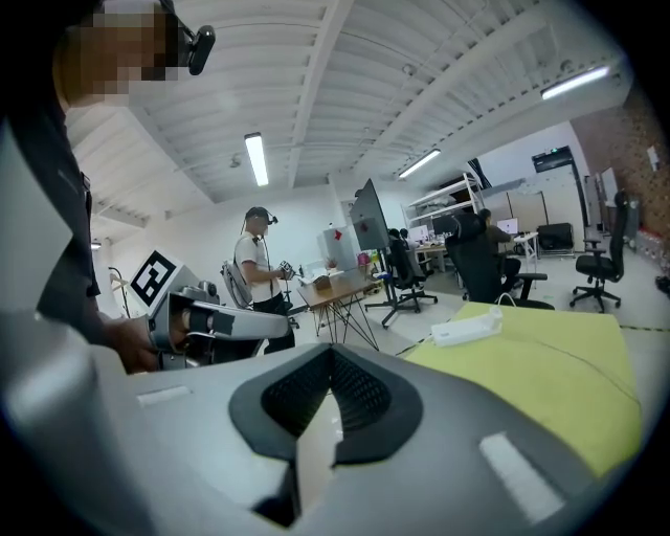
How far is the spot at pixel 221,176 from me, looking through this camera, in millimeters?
about 2201 millimeters

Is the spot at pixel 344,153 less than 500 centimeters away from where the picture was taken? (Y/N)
Y

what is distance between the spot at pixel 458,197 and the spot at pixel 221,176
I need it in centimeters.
about 637.5 centimeters

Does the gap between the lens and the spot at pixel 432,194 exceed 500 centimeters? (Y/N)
N

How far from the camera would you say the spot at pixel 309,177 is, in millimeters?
about 3317 millimeters

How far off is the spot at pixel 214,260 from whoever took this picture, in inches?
about 104.8 inches

